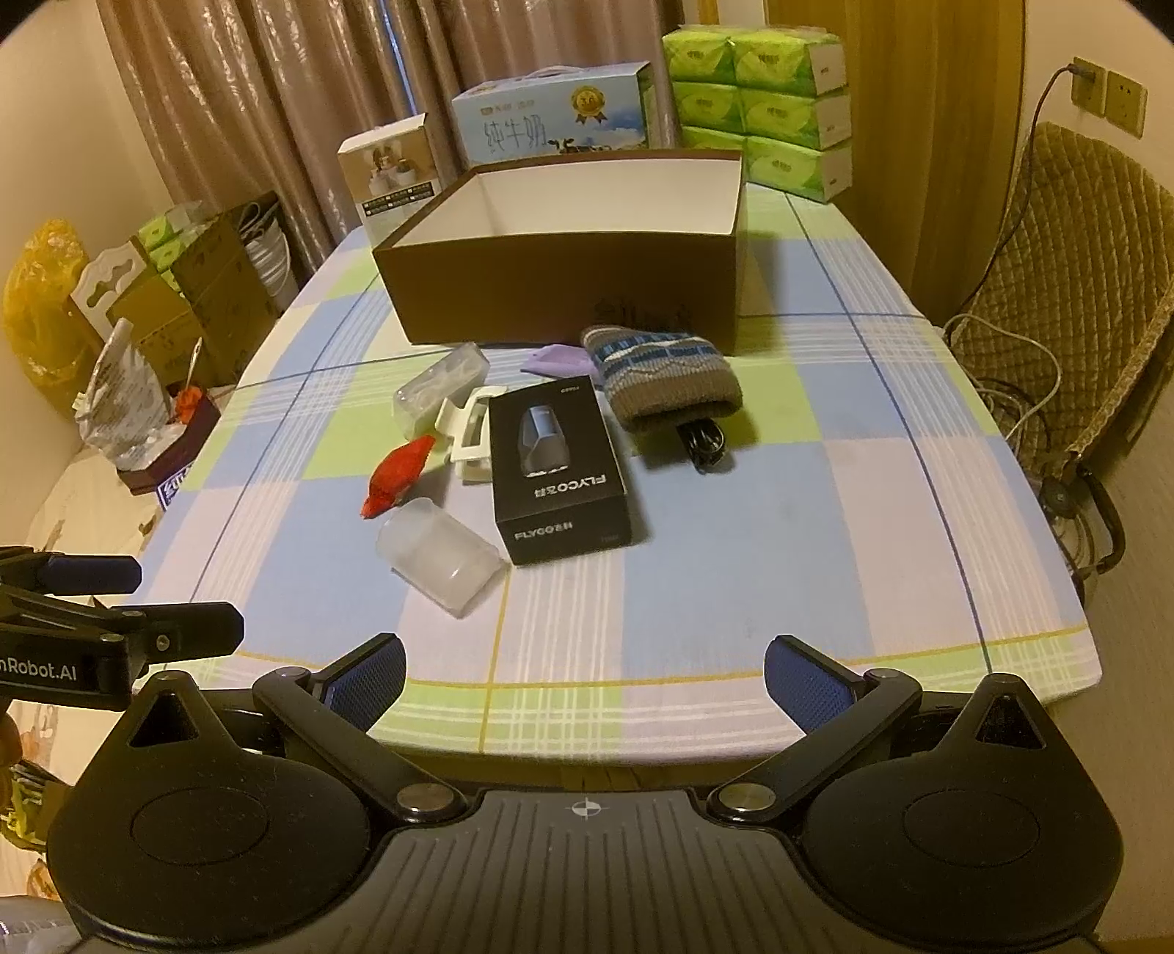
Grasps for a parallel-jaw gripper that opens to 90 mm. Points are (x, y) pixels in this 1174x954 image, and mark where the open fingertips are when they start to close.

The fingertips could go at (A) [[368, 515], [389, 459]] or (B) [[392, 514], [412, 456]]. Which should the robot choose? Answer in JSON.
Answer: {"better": "B", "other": "slips"}

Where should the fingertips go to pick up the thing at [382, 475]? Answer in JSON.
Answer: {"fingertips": [[362, 495], [445, 481]]}

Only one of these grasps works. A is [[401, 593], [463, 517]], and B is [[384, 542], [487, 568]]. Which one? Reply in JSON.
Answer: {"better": "A", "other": "finger_hits_object"}

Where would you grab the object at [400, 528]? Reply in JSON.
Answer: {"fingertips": [[399, 596], [471, 520]]}

